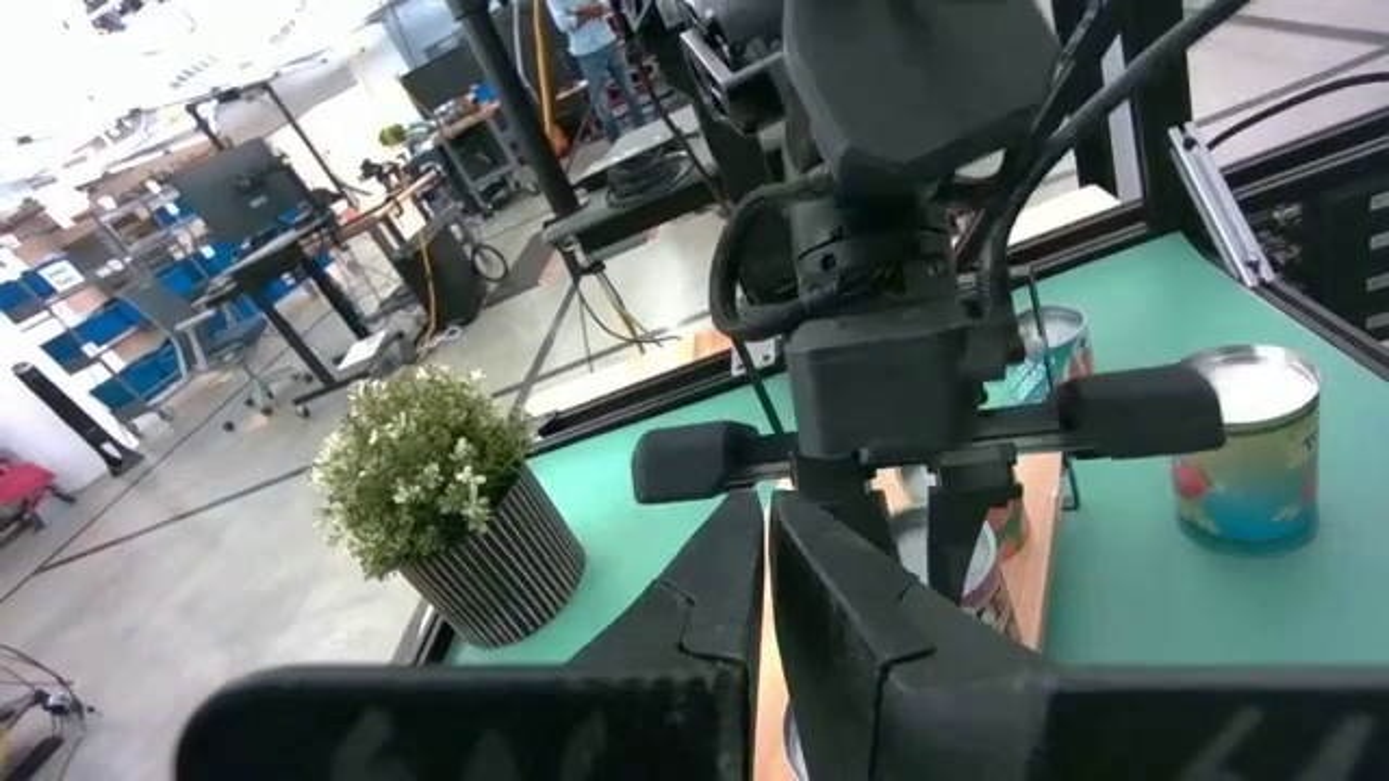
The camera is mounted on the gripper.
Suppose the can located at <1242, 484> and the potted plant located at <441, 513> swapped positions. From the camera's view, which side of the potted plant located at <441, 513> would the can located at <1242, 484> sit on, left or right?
Left
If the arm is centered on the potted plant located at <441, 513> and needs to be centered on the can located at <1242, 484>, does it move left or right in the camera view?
Right
